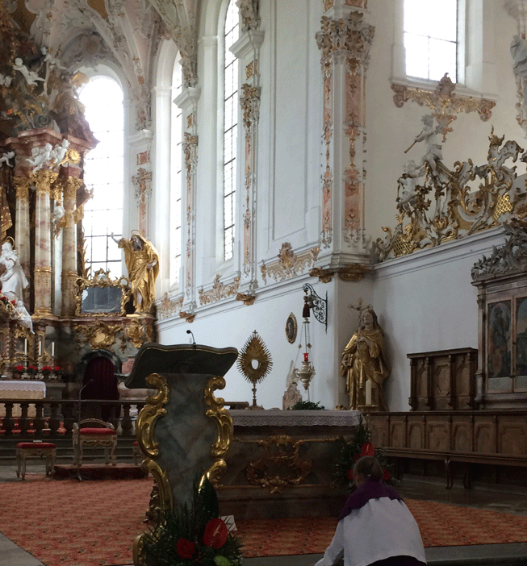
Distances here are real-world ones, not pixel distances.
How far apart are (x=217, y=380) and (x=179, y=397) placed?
1.01ft

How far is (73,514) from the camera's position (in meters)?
9.95

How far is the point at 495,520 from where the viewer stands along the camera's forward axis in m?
9.60

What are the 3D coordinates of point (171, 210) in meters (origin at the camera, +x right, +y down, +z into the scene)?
(-2.65, -2.11, 29.04)

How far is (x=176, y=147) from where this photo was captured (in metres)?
28.9

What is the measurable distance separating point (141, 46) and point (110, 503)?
20.6 m

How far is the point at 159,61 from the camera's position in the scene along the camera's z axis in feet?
96.0

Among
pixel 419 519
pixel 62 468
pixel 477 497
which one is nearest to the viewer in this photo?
pixel 419 519

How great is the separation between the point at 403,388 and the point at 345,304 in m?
1.87

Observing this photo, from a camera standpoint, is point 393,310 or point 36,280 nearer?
point 393,310

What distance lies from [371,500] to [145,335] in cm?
2238

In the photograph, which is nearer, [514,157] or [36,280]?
[514,157]

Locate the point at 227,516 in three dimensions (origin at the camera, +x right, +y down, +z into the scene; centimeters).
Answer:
(-30, 192, 824)

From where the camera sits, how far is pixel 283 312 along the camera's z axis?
66.9ft

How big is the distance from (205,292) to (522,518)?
15850 millimetres

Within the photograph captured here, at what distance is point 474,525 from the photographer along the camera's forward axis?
30.1 ft

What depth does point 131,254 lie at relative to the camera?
28.7m

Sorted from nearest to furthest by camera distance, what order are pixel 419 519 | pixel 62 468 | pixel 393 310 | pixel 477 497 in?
pixel 419 519, pixel 477 497, pixel 62 468, pixel 393 310

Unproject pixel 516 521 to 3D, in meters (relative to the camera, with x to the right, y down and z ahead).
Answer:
(2.42, 2.29, 9.58)

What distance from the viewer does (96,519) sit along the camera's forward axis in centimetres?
952

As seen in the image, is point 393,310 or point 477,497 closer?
point 477,497

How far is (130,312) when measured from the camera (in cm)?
2896

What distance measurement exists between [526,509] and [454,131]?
392 inches
